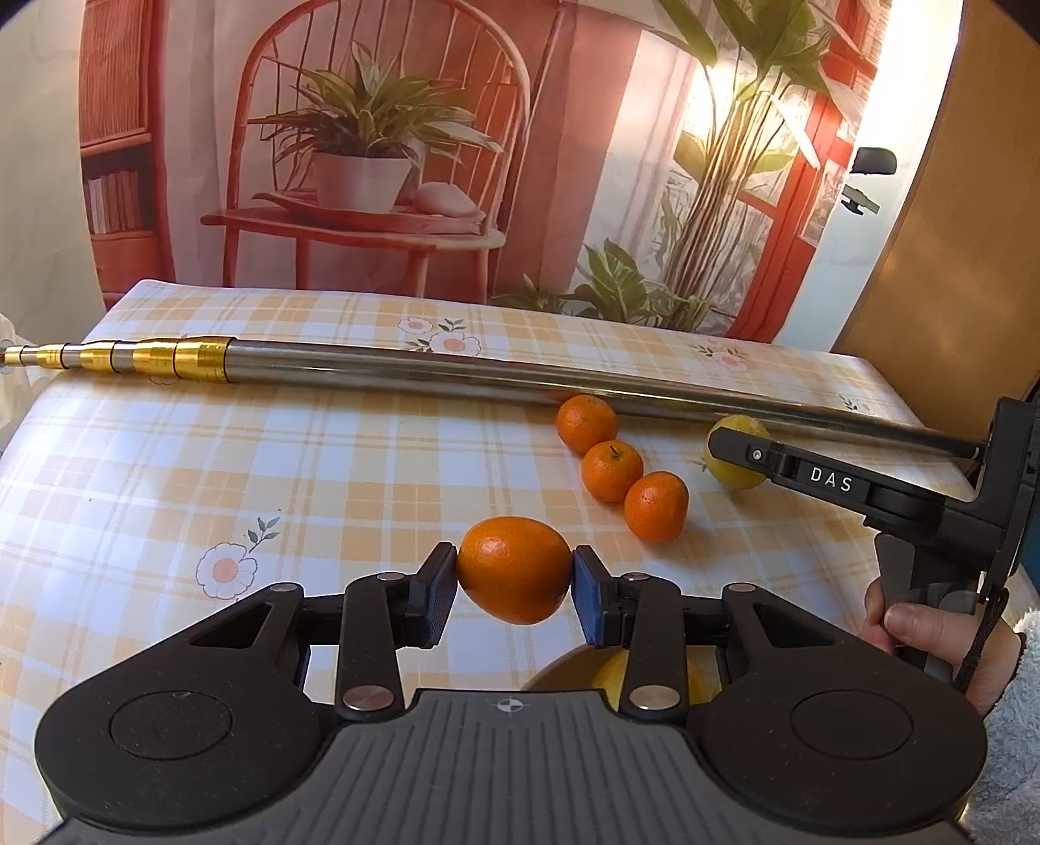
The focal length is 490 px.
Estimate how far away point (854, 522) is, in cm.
29.7
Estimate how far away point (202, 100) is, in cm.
45.6
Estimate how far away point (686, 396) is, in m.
0.32
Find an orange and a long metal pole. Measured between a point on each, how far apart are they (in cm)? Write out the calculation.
Orange: at (514, 564), depth: about 12.9 cm
Long metal pole: at (200, 359), depth: about 26.1 cm
Gap in the image plane: about 21.5 cm
Depth gap = 26.1 - 12.9 = 13.2 cm
Distance = sqrt(gap in the image plane^2 + depth gap^2) = sqrt(21.5^2 + 13.2^2) = 25.2 cm
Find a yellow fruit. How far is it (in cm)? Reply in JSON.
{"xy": [727, 473], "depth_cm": 27.3}
